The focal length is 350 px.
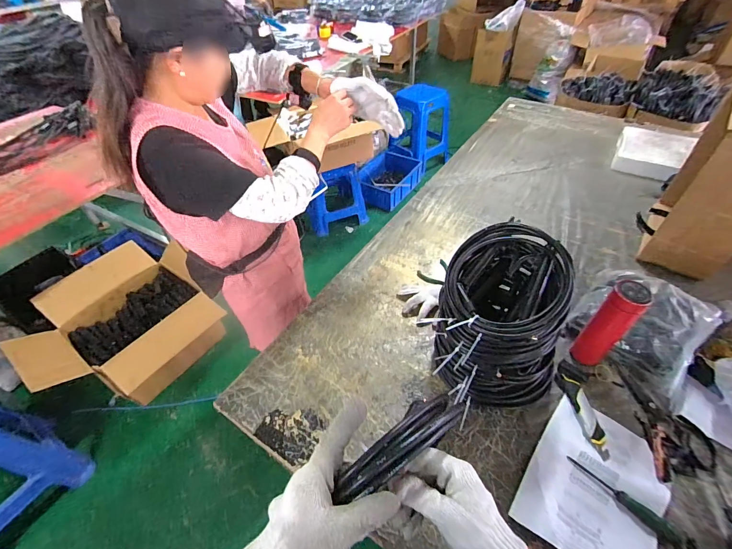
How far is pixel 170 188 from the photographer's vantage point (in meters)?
0.727

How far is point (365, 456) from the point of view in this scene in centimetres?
33.0

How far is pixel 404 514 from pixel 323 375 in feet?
1.608

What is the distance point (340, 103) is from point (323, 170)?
1.421 meters

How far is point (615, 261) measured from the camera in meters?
1.071

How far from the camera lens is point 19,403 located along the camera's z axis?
4.987ft

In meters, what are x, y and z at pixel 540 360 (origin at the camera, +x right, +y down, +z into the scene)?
(0.378, 0.187, 0.757)

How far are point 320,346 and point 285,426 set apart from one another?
7.98 inches

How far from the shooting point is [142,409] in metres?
1.551

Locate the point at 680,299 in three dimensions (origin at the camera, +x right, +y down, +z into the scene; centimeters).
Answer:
(77.6, 6.2, 86.2)

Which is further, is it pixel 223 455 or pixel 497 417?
pixel 223 455

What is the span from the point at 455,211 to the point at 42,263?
2.305 m

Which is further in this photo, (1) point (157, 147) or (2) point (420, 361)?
(2) point (420, 361)

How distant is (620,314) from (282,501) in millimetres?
704

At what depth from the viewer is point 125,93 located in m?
0.643

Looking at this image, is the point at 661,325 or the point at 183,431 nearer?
the point at 661,325

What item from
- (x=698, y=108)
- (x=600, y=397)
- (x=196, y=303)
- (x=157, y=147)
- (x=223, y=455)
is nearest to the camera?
(x=157, y=147)

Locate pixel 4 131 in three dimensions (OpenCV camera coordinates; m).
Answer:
(-1.923, -0.760, 1.855)

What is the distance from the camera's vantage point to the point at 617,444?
706 millimetres

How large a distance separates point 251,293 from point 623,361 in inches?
36.67

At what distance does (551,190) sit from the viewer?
51.84 inches

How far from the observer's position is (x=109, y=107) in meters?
0.637

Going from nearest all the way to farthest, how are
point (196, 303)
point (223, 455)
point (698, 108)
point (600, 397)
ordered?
1. point (600, 397)
2. point (223, 455)
3. point (196, 303)
4. point (698, 108)
